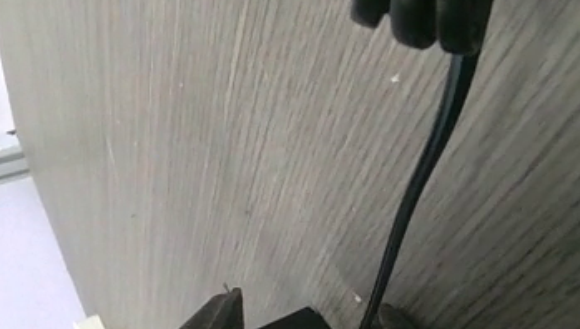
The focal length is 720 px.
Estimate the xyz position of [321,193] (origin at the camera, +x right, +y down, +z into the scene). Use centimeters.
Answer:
(0.7, 0.7, 16.0)

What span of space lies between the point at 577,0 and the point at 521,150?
0.023 meters

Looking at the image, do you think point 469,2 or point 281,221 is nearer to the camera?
point 469,2

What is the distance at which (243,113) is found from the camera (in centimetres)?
19.0

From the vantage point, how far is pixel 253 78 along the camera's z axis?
0.178 meters

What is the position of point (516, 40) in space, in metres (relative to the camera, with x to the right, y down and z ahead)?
(0.030, -0.016, 0.095)

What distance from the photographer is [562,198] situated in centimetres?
9.4

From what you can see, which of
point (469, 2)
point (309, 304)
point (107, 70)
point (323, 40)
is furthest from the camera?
point (107, 70)

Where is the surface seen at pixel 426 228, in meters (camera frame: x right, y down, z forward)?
(0.024, 0.011, 0.126)

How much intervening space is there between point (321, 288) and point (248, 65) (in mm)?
57

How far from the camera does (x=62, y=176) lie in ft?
1.896

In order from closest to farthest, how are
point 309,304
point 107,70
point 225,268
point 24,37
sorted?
1. point 309,304
2. point 225,268
3. point 107,70
4. point 24,37

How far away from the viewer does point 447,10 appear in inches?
3.39

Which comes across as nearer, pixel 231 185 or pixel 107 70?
pixel 231 185

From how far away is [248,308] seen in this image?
233mm

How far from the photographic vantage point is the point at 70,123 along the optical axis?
1.513ft

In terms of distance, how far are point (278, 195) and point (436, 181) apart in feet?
0.228

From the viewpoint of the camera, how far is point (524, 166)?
0.099 metres

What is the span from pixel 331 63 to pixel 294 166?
0.114 ft

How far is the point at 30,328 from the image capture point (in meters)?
0.790

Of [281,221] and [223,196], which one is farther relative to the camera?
[223,196]

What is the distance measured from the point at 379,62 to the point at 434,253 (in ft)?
0.114

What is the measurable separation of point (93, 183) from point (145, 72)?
0.643 feet
